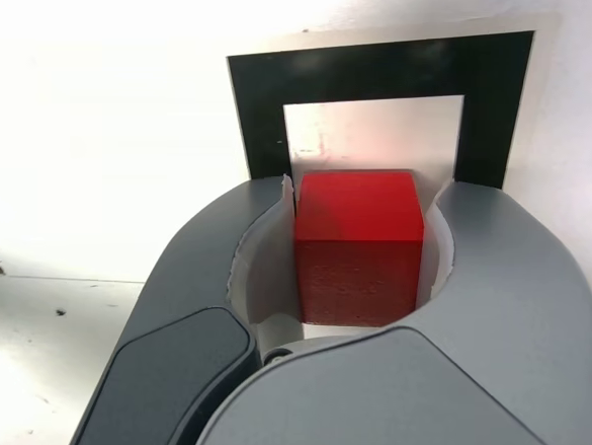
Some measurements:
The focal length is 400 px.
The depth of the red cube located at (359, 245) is 4.8 inches.
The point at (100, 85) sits 5.9 inches from the camera.
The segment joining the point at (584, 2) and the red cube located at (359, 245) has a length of 3.7 inches.
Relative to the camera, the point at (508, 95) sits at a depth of 5.1 inches.
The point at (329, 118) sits 5.6 inches from the camera.
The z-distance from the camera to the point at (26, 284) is 9.1 inches.
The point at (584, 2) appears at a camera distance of 4.4 inches.
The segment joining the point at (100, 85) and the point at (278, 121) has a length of 2.8 inches.
